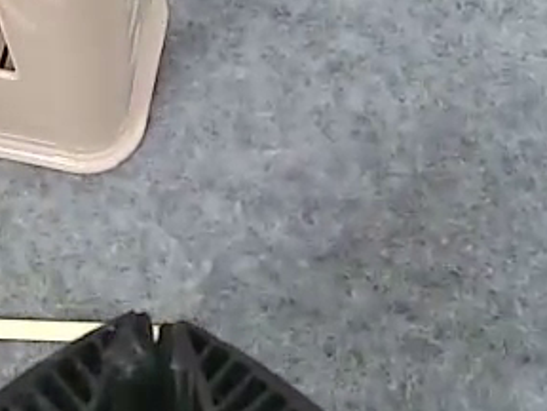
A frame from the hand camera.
- From this vantage point, how far off is pixel column 441, row 189?
- 0.271 meters
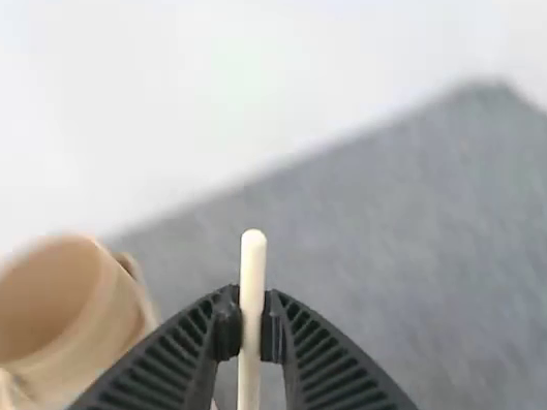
- From this vantage point, how far off is pixel column 230, row 27?
- 0.453 meters
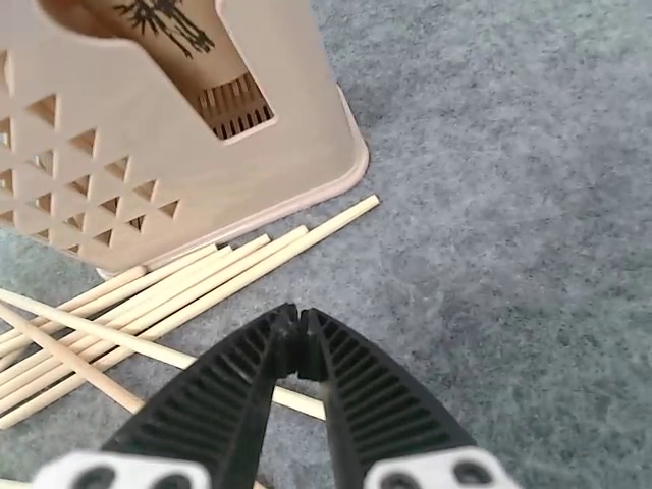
- From this vantage point, how far off is pixel column 355, row 299?
- 0.185 meters
